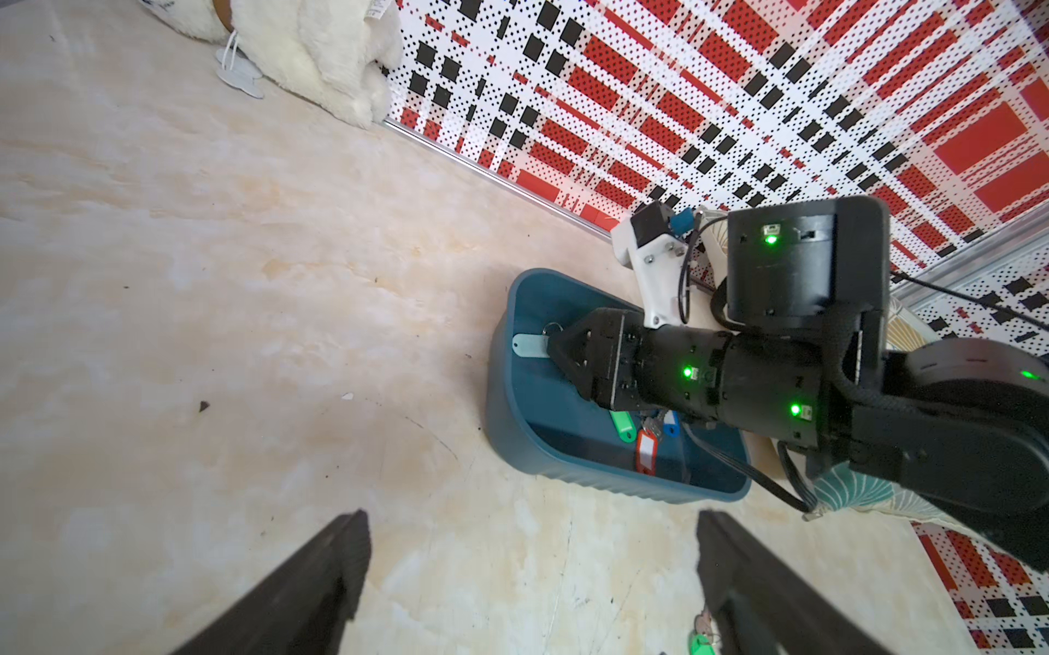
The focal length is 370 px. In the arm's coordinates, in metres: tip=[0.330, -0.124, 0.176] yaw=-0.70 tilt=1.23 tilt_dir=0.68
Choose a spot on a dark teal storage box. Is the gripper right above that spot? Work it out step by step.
Dark teal storage box: pixel (555, 430)
Going straight down, the gripper lands at: (385, 602)
Gap right in the image ≈ 0.115 m
Gap up in the image ≈ 0.120 m
Image right, in the arm's axes = (cos(yaw), sin(yaw)) = (cos(-0.70), sin(-0.70)) = (0.765, -0.644)
Image up, in the arm's axes = (-sin(yaw), cos(yaw)) = (0.644, 0.765)
Move = gap right × image right + gap up × image up = 0.115 × (0.765, -0.644) + 0.120 × (0.644, 0.765) = (0.165, 0.018) m
Goal = tip + move = (0.330, -0.124) + (0.165, 0.018) = (0.495, -0.106) m
Distance to move = √(0.165² + 0.018²) = 0.166 m
Lined up (within 0.02 m)? 0.166 ≥ 0.02, so no
